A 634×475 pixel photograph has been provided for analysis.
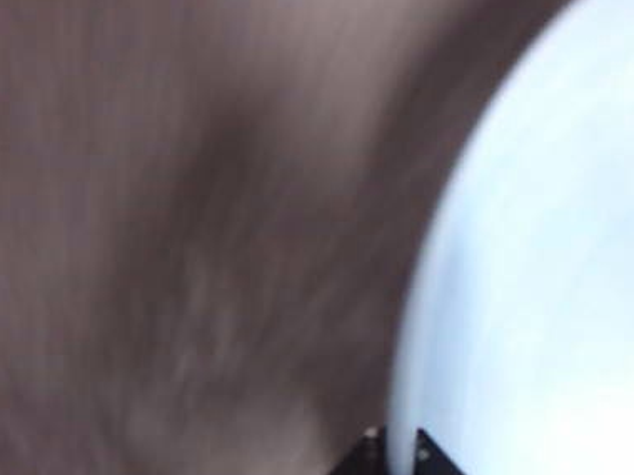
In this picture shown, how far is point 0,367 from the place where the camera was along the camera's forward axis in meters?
0.15

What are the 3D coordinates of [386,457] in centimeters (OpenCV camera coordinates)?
(1.1, 3.4, 11.6)

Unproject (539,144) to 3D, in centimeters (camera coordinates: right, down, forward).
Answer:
(4.6, -1.9, 15.5)

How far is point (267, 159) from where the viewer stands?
0.509 feet

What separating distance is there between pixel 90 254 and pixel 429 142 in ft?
0.23

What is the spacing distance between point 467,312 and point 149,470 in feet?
0.23

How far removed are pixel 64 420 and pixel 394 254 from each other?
0.07 m

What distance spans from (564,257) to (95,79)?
0.10 metres

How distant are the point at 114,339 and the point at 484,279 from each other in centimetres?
7.3

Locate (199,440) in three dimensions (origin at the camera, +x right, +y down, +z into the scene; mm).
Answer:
(-23, 40, 150)

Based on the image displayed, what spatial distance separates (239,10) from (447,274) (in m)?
0.07

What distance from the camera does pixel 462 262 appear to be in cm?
14.8

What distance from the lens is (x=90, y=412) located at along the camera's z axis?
14.9 cm

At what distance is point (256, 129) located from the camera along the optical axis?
6.12 inches

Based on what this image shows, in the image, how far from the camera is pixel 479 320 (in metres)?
0.15

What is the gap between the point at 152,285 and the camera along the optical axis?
15.1cm

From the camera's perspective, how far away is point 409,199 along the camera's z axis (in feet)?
0.52

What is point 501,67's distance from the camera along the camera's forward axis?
0.16 meters
